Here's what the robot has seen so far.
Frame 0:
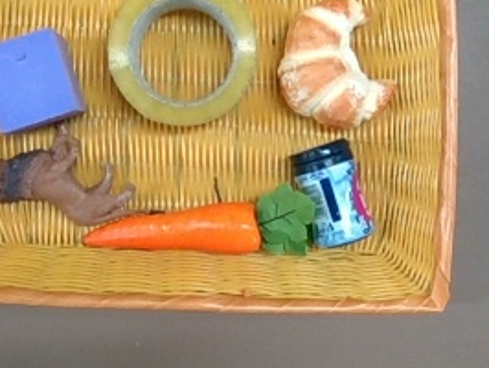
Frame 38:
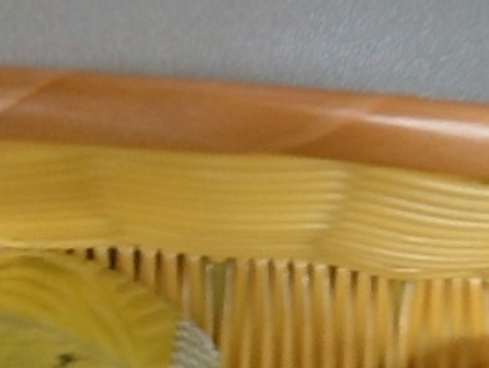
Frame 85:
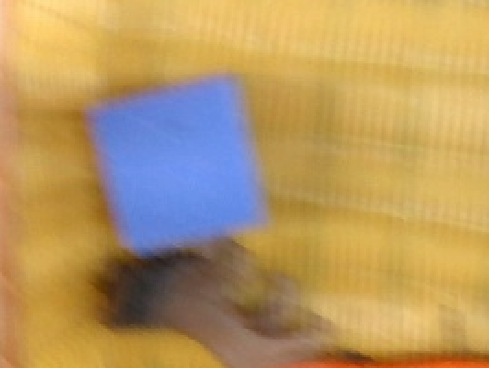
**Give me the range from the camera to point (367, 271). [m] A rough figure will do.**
0.37 meters

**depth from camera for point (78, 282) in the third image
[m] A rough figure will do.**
0.36 meters

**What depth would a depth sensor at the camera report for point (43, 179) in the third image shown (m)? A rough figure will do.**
0.33 meters

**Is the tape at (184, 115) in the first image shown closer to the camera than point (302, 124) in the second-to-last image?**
No

